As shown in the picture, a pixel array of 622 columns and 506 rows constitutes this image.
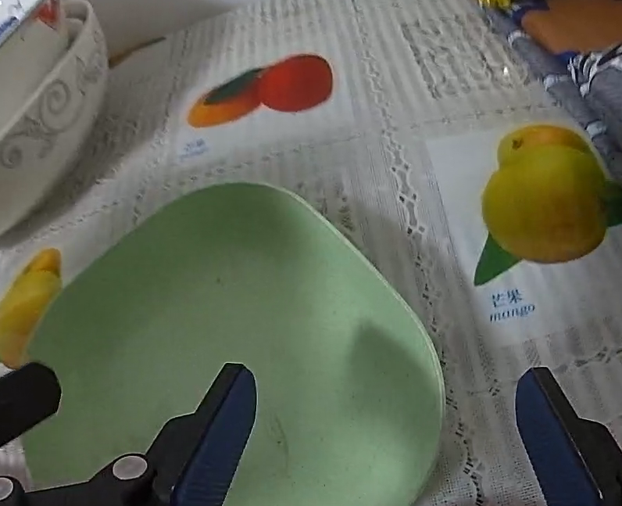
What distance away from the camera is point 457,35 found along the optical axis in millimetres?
242

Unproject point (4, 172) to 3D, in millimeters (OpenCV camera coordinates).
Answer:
(-155, -39, 203)

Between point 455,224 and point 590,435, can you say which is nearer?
point 590,435

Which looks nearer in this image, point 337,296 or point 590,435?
point 590,435

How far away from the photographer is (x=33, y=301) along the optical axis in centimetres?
21.2

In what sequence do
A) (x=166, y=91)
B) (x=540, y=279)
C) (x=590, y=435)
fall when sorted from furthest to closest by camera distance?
(x=166, y=91) → (x=540, y=279) → (x=590, y=435)

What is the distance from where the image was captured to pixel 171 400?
0.568 ft

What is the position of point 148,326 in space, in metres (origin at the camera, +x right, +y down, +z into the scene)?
(-0.067, 0.029, 0.188)

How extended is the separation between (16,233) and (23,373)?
0.16m

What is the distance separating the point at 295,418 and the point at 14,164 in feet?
0.59

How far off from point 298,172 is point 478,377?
0.12 metres

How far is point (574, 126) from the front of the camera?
0.596 ft

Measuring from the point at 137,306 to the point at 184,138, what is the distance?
0.340 ft

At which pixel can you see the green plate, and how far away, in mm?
[235,342], 178 mm

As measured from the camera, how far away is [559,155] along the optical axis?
0.17 meters

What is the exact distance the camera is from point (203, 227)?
7.31 inches

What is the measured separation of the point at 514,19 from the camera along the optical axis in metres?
0.23

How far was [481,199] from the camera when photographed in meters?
0.18
